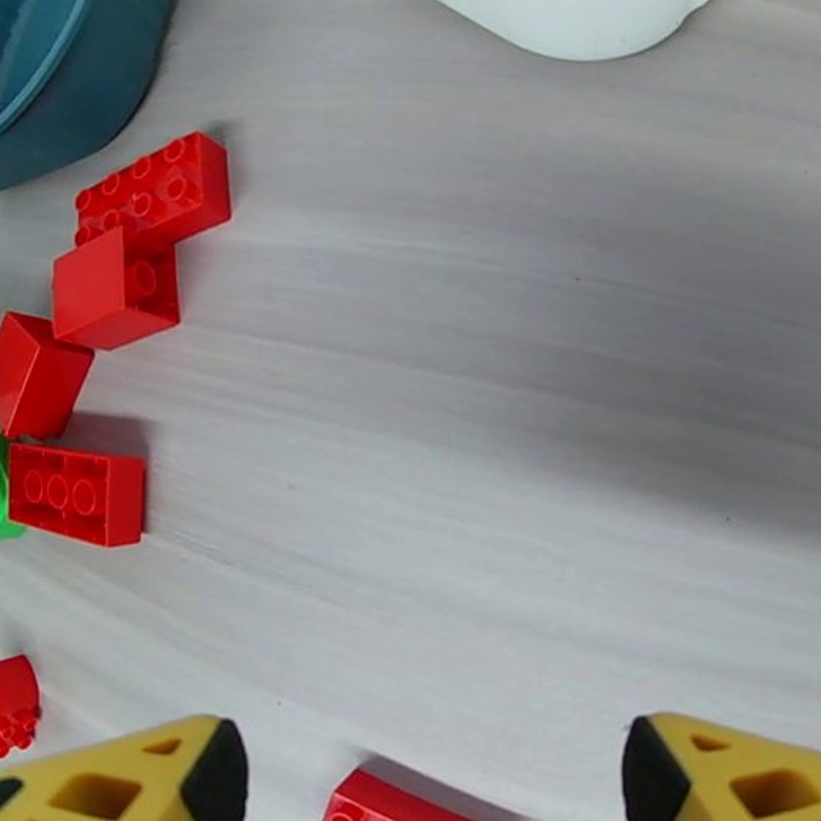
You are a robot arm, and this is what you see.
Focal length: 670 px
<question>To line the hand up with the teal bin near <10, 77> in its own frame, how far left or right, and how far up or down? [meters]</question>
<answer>left 0.251 m; up 0.137 m</answer>
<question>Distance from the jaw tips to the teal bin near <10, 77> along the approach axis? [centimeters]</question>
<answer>~27.4 cm</answer>
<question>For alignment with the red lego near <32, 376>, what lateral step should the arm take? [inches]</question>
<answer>left 6.2 in</answer>
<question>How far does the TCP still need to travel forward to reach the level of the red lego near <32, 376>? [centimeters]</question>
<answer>~13.9 cm</answer>
